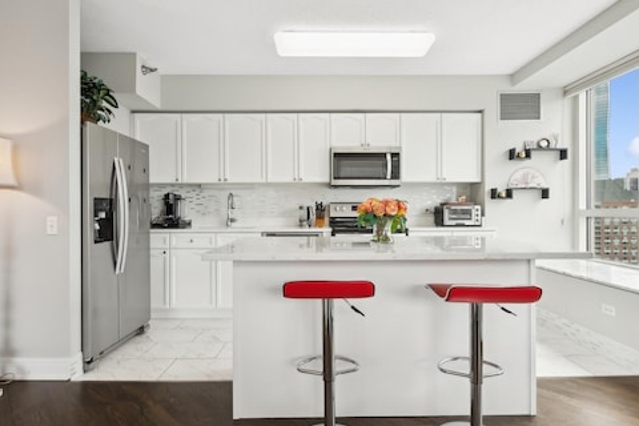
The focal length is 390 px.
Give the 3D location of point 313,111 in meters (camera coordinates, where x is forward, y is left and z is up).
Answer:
(4.70, 0.07, 1.21)

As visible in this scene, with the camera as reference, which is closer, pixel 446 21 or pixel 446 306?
pixel 446 306

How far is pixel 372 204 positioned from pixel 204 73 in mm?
3076

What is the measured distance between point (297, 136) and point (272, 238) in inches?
85.4

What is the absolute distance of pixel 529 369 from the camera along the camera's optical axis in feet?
7.35

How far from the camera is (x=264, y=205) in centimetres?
495

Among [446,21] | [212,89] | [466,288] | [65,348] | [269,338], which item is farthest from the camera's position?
[212,89]

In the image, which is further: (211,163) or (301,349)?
(211,163)

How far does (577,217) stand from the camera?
15.0 feet

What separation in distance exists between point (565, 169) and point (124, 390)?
16.2 ft

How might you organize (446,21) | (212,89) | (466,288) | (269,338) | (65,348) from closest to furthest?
1. (466,288)
2. (269,338)
3. (65,348)
4. (446,21)
5. (212,89)

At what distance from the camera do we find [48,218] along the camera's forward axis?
2737mm

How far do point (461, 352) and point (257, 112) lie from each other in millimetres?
3505

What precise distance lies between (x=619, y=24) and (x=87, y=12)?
4146 millimetres

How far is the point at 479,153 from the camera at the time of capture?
15.5ft

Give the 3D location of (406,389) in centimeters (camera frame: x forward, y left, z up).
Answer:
(223, -50, -101)

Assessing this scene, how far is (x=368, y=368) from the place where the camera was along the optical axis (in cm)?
223

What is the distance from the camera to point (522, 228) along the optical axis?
465 cm

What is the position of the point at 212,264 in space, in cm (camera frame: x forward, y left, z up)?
(430, 118, -56)

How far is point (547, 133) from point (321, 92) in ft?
8.89

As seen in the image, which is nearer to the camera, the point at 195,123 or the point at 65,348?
the point at 65,348

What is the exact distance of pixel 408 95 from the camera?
4670 mm

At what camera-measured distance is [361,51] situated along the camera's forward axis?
3.37 metres
